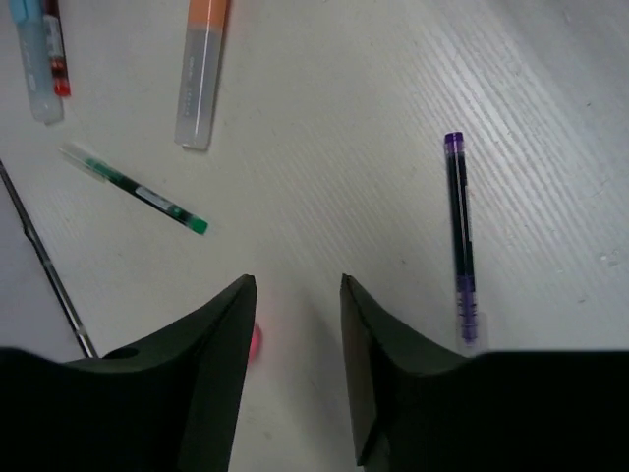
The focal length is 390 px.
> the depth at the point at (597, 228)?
0.189m
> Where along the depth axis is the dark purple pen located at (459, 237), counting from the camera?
0.208m
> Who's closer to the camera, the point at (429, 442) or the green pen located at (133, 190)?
The point at (429, 442)
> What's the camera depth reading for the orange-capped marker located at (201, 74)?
0.243m
